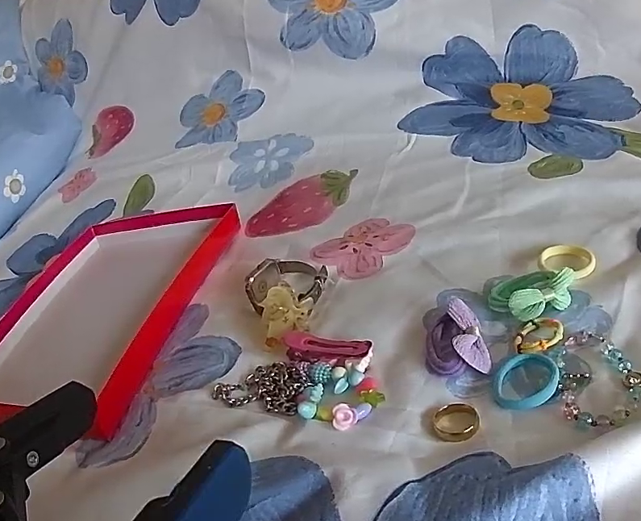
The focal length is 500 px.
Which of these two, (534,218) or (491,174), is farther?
(491,174)

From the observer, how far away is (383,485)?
0.620ft

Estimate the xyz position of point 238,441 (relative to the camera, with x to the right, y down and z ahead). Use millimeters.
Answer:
(-46, 91, 243)

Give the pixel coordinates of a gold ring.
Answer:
(456, 421)

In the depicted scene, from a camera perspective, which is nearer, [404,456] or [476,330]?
[404,456]

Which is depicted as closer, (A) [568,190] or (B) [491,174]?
(A) [568,190]

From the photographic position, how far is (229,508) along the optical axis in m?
0.097

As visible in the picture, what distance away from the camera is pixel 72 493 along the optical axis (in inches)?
9.48

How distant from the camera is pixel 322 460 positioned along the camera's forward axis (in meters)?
0.212

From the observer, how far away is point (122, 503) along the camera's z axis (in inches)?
8.71

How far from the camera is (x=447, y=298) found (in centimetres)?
30.9

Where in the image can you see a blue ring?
(526,381)

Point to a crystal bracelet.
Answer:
(607, 384)

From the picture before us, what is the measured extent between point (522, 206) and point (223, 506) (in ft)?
1.153

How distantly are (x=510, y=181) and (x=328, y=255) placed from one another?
17.4cm

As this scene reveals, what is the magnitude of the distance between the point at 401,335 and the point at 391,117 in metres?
0.381

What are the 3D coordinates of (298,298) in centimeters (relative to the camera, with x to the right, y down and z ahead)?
(-1.6, 2.7, 36.4)

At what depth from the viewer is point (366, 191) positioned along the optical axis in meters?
0.476

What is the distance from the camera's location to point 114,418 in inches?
11.76

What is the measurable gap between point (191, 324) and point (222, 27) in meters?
0.484
